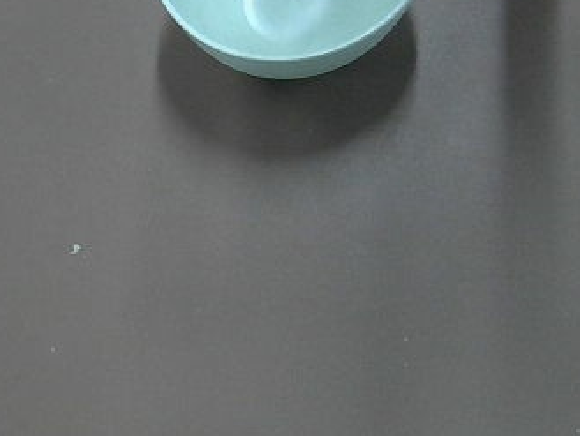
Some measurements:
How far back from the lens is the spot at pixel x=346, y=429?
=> It's about 14.7in away.
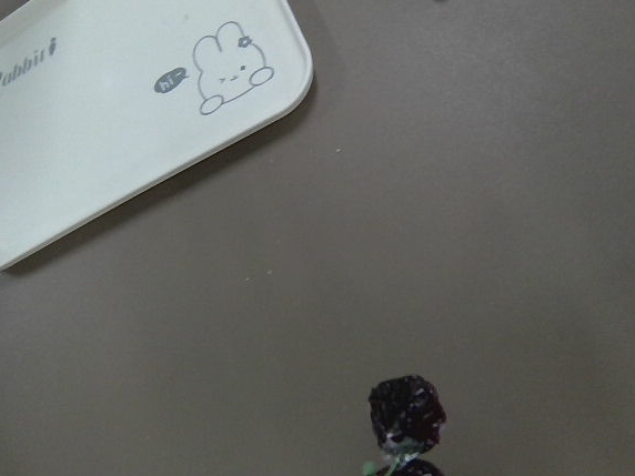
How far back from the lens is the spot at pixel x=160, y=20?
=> It's about 15.8in away.
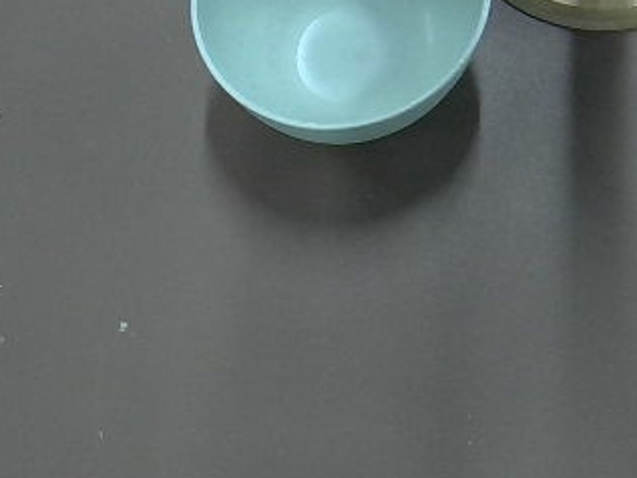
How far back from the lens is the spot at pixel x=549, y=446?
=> It's about 15.8in away.
